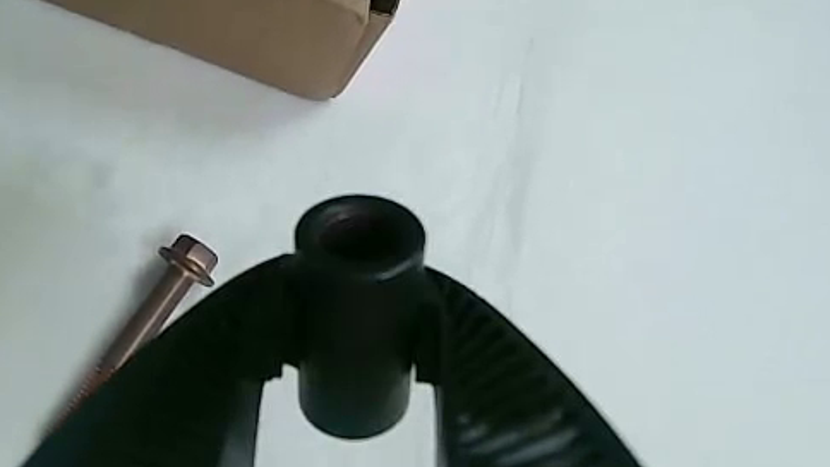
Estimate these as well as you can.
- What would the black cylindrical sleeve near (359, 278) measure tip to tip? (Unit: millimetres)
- about 42 mm
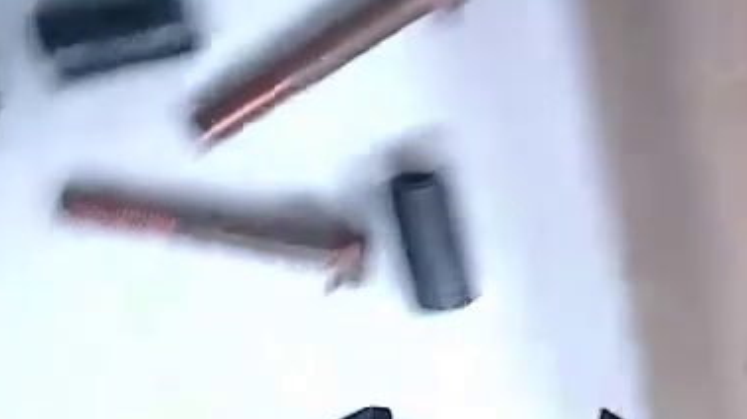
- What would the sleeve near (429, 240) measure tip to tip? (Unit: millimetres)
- about 36 mm
